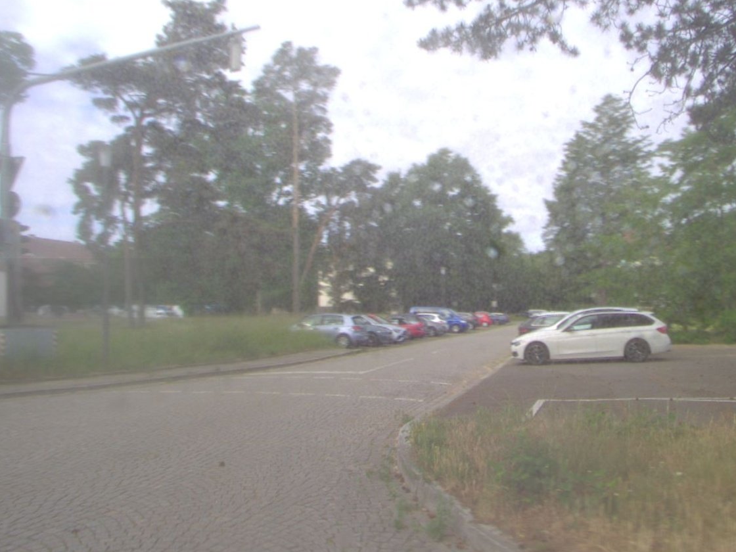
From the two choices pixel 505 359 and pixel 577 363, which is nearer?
pixel 577 363

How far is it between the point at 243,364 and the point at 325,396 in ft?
24.2

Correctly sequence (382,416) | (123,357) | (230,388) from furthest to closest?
1. (123,357)
2. (230,388)
3. (382,416)

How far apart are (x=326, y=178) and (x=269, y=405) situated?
68.1 metres

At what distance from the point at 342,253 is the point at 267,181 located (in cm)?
1194

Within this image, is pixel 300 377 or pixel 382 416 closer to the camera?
pixel 382 416

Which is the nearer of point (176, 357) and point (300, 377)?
point (300, 377)

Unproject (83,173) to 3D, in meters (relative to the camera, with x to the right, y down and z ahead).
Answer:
(-12.88, -4.46, 31.40)

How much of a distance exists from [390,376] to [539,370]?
3974mm

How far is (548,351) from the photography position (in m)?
18.1

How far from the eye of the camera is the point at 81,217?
76313 mm

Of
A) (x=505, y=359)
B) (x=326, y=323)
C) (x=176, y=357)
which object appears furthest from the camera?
(x=326, y=323)

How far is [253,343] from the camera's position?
818 inches

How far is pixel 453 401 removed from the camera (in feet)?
35.9

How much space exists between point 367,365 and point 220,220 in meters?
13.0

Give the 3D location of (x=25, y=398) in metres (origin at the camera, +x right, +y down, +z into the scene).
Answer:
(-6.04, 2.11, 12.14)

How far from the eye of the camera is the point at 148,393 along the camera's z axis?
1244cm

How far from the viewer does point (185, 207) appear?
107ft

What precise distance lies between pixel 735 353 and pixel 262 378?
1445 centimetres

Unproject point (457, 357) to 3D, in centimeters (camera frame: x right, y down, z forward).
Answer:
(305, 266, 2163)

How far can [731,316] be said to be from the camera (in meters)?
22.3

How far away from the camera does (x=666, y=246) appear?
25.7 metres

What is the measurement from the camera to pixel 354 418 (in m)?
9.31
